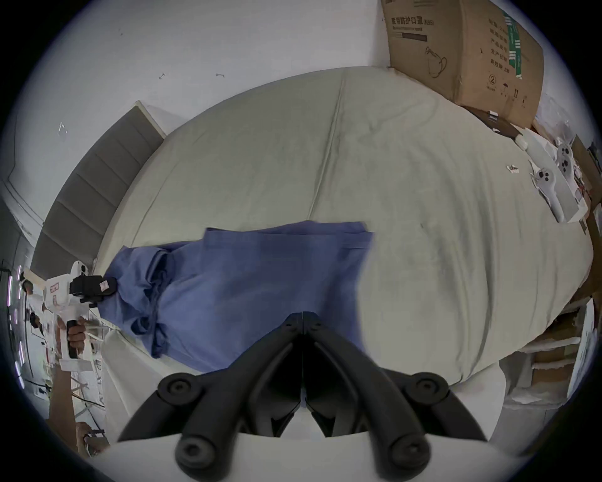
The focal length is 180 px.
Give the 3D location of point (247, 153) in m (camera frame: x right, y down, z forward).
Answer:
(-0.111, -0.183, 0.332)

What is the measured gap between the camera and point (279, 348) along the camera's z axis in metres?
0.070

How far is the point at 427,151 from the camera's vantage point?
0.728 feet

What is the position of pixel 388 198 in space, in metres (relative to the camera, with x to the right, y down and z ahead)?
(0.109, -0.054, 0.202)

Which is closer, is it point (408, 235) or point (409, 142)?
point (408, 235)

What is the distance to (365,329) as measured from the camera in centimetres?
14.6

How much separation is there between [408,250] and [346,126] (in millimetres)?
270

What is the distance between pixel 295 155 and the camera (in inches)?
11.18

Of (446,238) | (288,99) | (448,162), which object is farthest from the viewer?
(288,99)

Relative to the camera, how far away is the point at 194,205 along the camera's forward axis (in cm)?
30.1

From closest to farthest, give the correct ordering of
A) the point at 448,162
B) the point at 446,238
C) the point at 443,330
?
the point at 443,330, the point at 446,238, the point at 448,162

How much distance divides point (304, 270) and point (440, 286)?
5.65 inches

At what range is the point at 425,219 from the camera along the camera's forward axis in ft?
0.580

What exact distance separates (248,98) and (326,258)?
0.815 metres

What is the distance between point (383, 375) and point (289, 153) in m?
0.322

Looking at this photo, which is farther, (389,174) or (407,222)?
(389,174)

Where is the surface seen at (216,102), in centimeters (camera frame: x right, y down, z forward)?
(-50.9, -84.0, 78.3)

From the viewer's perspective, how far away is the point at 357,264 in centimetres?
17.6

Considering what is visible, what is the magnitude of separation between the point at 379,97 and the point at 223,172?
1.457 ft

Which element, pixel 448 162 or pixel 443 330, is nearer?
pixel 443 330

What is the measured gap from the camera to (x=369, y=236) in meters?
0.187

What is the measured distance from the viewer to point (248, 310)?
16.8 centimetres

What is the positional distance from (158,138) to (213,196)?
3.791ft
